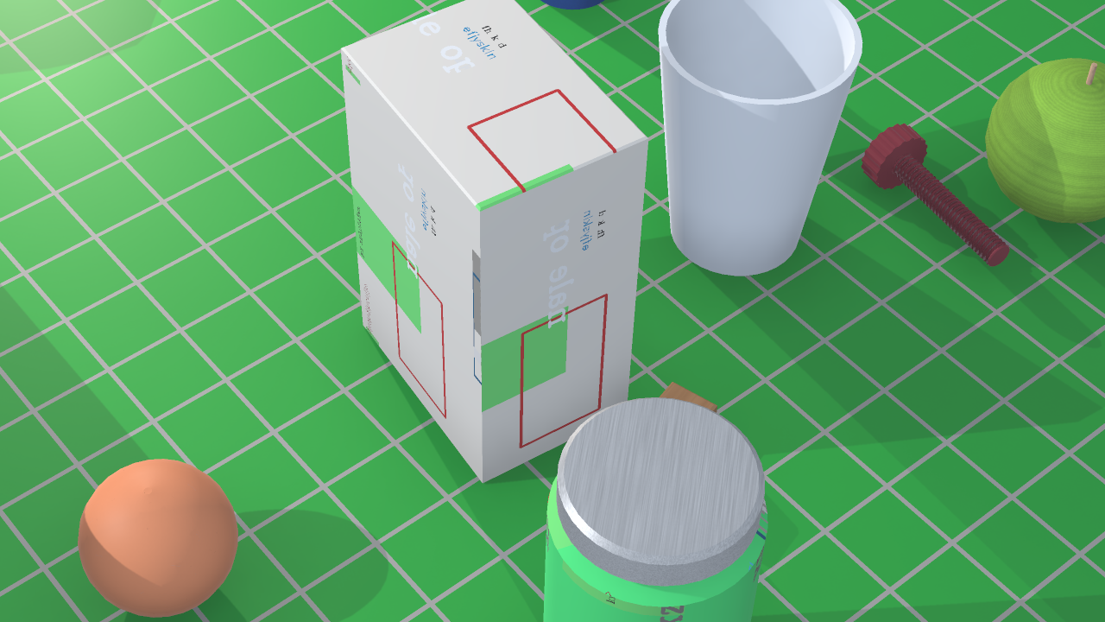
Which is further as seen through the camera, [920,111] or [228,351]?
[920,111]

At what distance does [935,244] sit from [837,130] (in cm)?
8.1

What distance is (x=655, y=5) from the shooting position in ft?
3.08

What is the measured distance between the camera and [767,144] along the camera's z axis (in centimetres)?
74.9

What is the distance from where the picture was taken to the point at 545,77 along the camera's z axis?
2.212ft

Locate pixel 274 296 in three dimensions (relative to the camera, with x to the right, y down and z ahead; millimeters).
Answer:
(-118, -6, 806)

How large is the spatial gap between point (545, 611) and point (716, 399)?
6.89 inches

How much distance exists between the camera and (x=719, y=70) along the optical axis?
0.81 m

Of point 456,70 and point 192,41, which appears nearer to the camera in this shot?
point 456,70

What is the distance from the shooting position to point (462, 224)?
64.9cm

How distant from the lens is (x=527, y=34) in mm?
689

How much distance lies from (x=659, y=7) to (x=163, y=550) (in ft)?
1.34

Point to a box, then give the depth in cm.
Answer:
(494,226), 64.0 cm

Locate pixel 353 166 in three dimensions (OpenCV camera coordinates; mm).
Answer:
(-76, -55, 724)

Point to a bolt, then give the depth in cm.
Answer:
(906, 167), 84.1 cm

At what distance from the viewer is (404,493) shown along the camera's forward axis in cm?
74.0

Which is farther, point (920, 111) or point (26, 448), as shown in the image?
point (920, 111)

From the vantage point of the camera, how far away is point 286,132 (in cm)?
87.4

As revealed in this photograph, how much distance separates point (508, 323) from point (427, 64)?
0.10 metres
